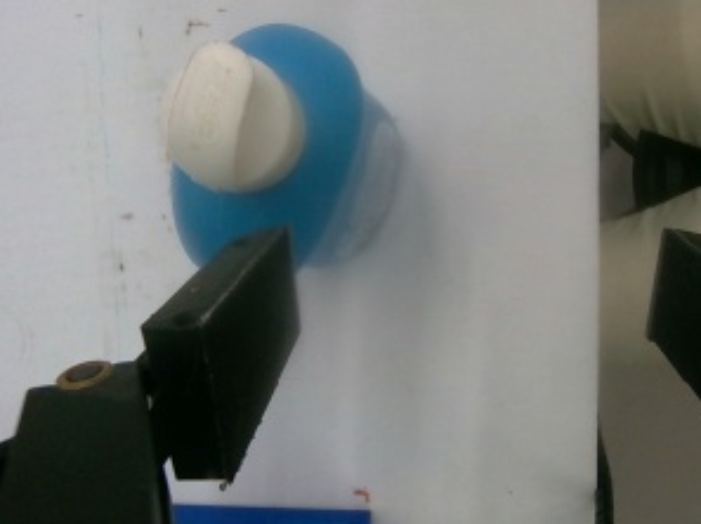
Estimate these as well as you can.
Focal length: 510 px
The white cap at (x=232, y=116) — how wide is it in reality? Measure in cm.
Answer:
3.3 centimetres
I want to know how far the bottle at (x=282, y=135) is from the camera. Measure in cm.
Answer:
12.7 centimetres
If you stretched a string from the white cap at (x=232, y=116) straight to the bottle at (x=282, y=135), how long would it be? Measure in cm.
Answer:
1.4 centimetres
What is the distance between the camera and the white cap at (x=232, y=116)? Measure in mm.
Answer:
117 millimetres
